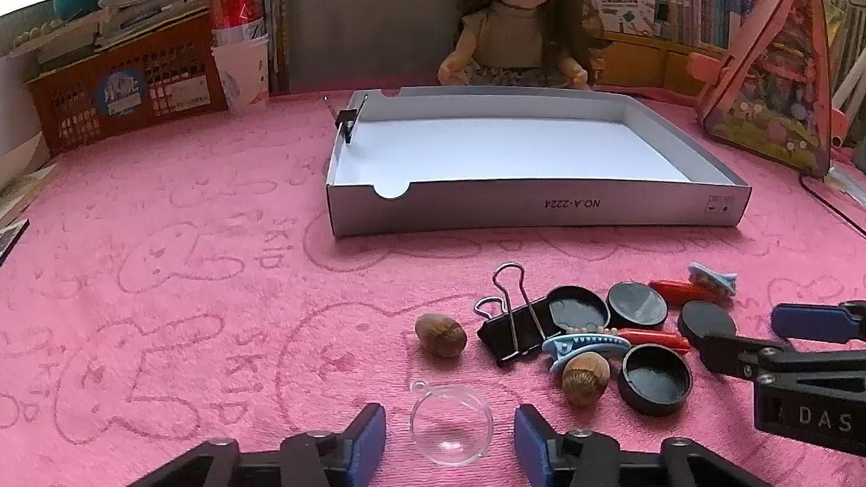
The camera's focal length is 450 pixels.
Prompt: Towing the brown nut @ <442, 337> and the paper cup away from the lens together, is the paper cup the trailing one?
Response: no

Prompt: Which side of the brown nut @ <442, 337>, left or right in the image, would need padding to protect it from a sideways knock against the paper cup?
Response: left

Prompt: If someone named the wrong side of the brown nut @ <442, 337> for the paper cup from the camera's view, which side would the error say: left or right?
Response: right

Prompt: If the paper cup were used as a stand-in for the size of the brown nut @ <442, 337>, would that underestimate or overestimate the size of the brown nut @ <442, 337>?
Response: overestimate

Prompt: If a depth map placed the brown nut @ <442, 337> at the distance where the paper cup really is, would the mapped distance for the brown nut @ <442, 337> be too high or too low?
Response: too high

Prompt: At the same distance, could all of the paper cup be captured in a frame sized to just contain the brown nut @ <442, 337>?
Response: no

